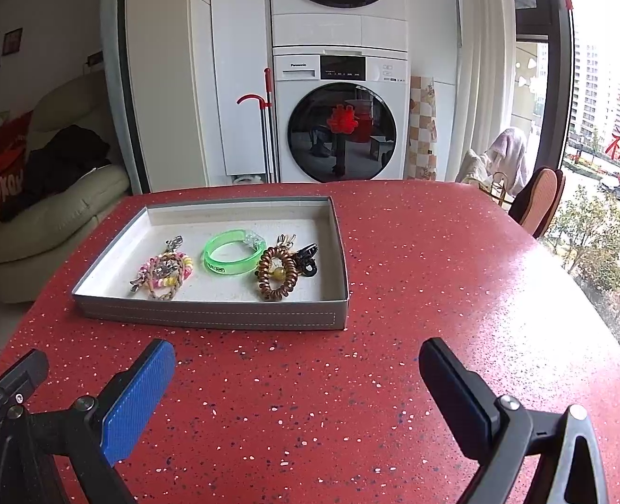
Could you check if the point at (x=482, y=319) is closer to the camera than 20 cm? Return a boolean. false
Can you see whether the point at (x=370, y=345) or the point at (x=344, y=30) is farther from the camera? point at (x=344, y=30)
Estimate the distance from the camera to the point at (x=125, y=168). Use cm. 101.0
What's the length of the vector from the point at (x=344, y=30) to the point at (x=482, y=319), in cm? 120.0
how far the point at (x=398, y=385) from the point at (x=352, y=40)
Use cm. 124.8
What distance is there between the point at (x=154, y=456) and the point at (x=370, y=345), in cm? 19.5
